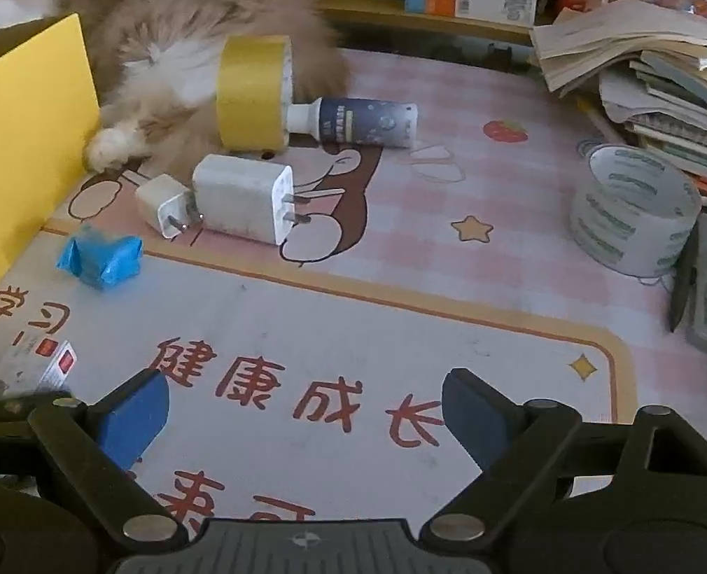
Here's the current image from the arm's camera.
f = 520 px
<question>Report the depth value at the surface at 540,232.</question>
<answer>31.9 centimeters from the camera.</answer>
<question>distance from the surface at 348,499 to the surface at 504,80?</question>
<answer>Close to 44.5 centimeters.</answer>
<question>Distance of the surface at 504,80 from the lens?</question>
<answer>49.2 centimeters, roughly.</answer>
<question>The surface at 451,359 vs the surface at 229,513: is the first one nearer the camera? Write 1 for yes and 0 for no.</question>
<answer>0</answer>
<question>How far away from the viewer does the surface at 398,273 sit?</question>
<answer>Estimated at 29.1 centimeters.</answer>
<question>How far away from the viewer does the surface at 19,217 sit?</question>
<answer>It's about 28.5 centimeters away.</answer>
<question>i need the depth for the surface at 348,499</question>
<answer>19.8 centimeters from the camera.</answer>
